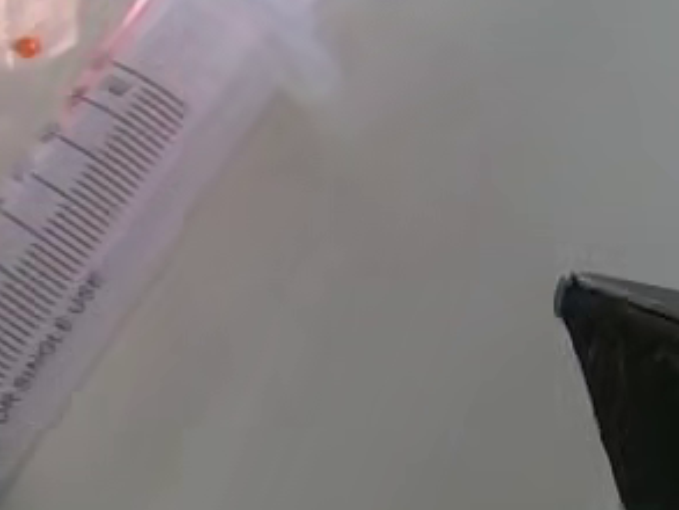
Query: Check whether the distance from the camera to the point at (626, 416) is below 2 inches. (Y/N)
Result: N
Query: How far is the point at (86, 110) from the point at (63, 19)? Use inches. Round it. Reply in plain English.
Result: A straight line from the point at (86, 110) to the point at (63, 19) would be 2 inches long.
Query: Compute the depth of the point at (56, 332) in camera coordinates. Use inches. Round it. Reply in plain English.
Result: The point at (56, 332) lies at roughly 7 inches from the camera.
Query: Checking: how far is the point at (151, 172) from my camera right now? Use inches. Round it. Reply in plain English.
Result: From the look of it, the point at (151, 172) is 8 inches from the camera.
Query: From the camera, how far is the point at (66, 31)? Use inches. Round it. Reply in plain English.
Result: From the viewpoint of this photo, the point at (66, 31) is 9 inches away.
Query: the point at (63, 19) or the point at (86, 110) nearer to camera
Reply in plain English.
Result: Between the point at (63, 19) and the point at (86, 110), the lens is nearest to the point at (86, 110).
